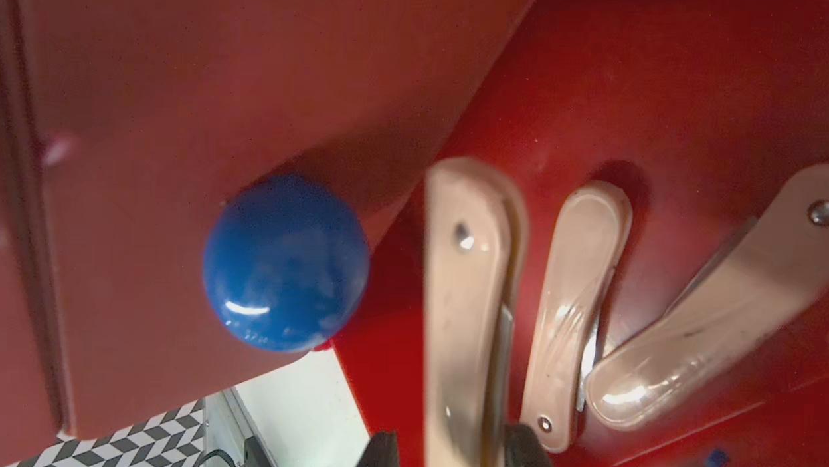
Q1. How far left or right of the fingertips is the round blue knob near x=285, y=254?
A1. 2.6 centimetres to the left, approximately.

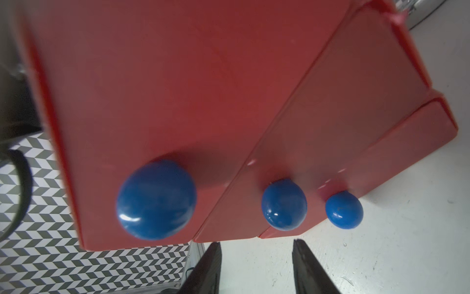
Q2. How far left or right of the fingertips is the blue knob near x=155, y=205?
A2. 3.7 centimetres to the left, approximately.

